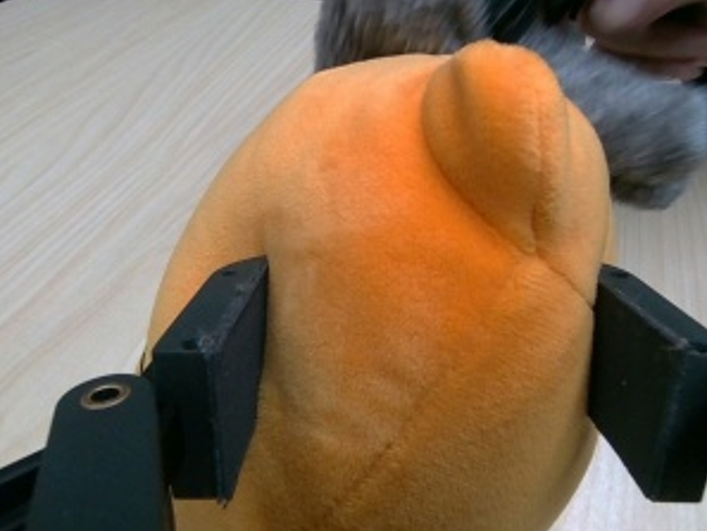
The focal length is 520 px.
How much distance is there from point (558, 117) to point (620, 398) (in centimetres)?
4.3

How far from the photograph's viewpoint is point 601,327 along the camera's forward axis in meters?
0.08

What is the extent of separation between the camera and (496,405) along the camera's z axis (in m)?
0.07

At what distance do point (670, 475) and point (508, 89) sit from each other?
0.191 ft

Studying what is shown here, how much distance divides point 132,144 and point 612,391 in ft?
0.99

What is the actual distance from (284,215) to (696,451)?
0.232 feet

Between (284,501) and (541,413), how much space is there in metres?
0.04

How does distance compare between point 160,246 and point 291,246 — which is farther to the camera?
point 160,246

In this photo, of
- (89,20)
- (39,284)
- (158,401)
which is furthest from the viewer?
(89,20)

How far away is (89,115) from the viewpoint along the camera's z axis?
337 millimetres

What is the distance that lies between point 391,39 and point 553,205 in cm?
9.7

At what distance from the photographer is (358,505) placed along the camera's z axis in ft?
0.25

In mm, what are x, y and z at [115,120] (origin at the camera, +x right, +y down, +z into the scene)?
(-151, -92, 331)

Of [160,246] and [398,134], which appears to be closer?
[398,134]

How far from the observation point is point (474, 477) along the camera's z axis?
0.07 meters

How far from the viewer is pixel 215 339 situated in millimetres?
69

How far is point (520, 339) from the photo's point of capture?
7.6 cm

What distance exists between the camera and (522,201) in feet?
0.24

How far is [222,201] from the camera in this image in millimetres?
102

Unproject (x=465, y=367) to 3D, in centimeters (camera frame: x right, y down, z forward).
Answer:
(1.6, 1.5, 7.5)

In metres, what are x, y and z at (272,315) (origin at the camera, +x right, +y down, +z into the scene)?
(-0.014, 0.008, 0.088)

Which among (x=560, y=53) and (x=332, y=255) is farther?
(x=560, y=53)

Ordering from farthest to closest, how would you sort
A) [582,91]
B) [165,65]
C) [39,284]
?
[165,65] → [39,284] → [582,91]
